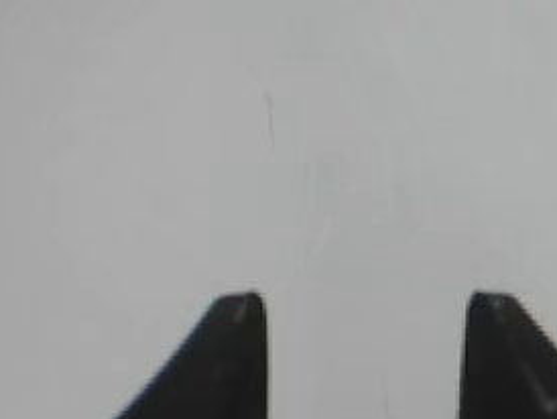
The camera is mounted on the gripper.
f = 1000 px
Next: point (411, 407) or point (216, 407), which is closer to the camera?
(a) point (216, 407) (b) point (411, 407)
a
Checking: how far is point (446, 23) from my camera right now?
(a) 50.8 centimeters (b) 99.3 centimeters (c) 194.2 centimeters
a
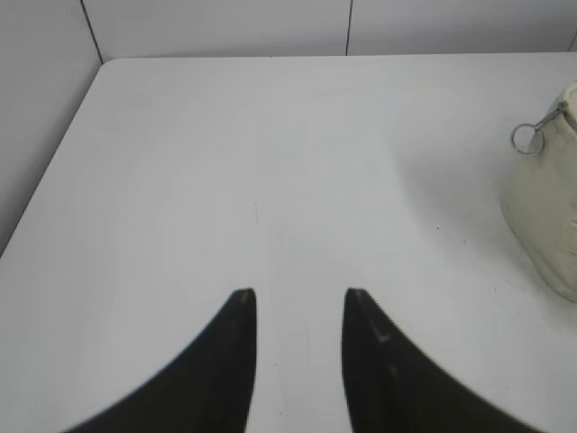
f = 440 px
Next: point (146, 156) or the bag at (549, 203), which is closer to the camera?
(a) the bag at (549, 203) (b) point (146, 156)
a
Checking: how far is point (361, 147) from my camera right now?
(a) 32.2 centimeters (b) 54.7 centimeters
b
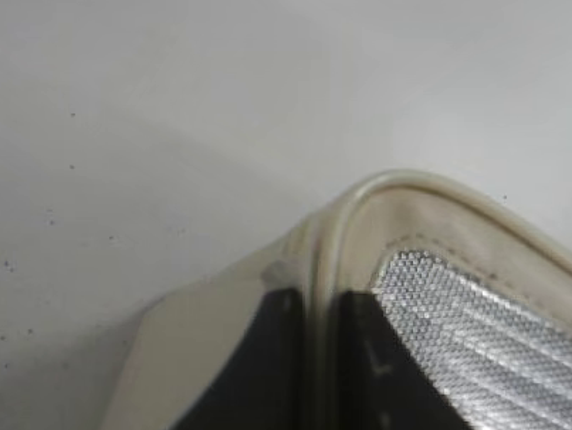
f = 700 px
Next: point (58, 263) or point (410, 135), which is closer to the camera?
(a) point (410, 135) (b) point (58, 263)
b
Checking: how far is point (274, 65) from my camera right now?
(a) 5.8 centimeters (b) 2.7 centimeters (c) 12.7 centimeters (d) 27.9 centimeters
d
